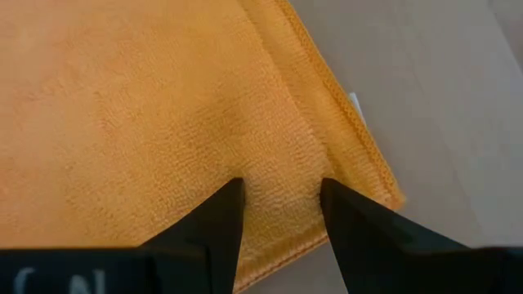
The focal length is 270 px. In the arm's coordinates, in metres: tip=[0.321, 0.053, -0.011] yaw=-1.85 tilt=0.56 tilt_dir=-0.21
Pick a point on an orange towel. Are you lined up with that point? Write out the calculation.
Orange towel: pixel (172, 95)
Spot straight below the gripper: (287, 192)
Offset right in the picture ≈ -0.050 m
Offset up in the picture ≈ 0.042 m
Picture right, in the arm's axes = (cos(yaw), sin(yaw)) = (cos(-1.85), sin(-1.85)) = (-0.276, -0.961)
Picture up, in the arm's axes = (-sin(yaw), cos(yaw)) = (0.961, -0.276)
Move = offset right · picture right + offset up · picture up = -0.050 · (-0.276, -0.961) + 0.042 · (0.961, -0.276) = (0.054, 0.036) m
Target = tip + move = (0.321, 0.053) + (0.054, 0.036) = (0.375, 0.089) m
Length of the move = √(0.054² + 0.036²) = 0.065 m
Lined up (within 0.02 m)? 0.065 ≥ 0.02, so no
